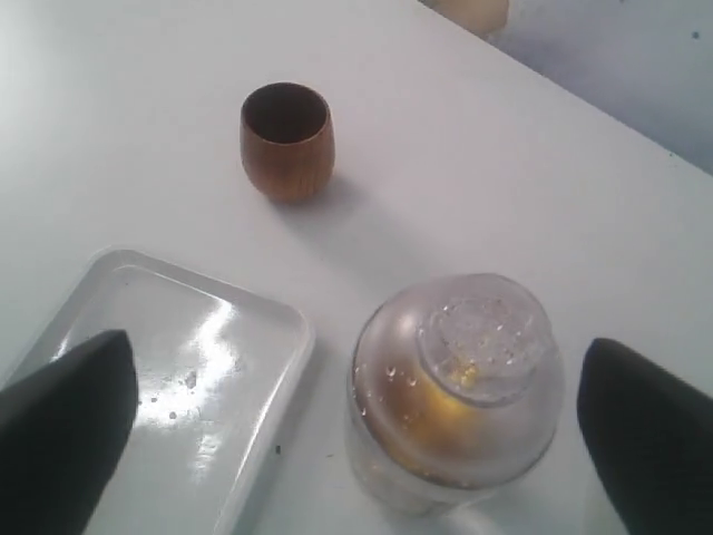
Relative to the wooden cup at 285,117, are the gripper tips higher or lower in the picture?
Lower.

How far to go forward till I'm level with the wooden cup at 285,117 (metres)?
Approximately 0.339 metres.

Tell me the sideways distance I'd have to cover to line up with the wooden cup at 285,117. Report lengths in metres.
0.052 metres left.

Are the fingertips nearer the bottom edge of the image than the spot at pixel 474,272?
Yes.

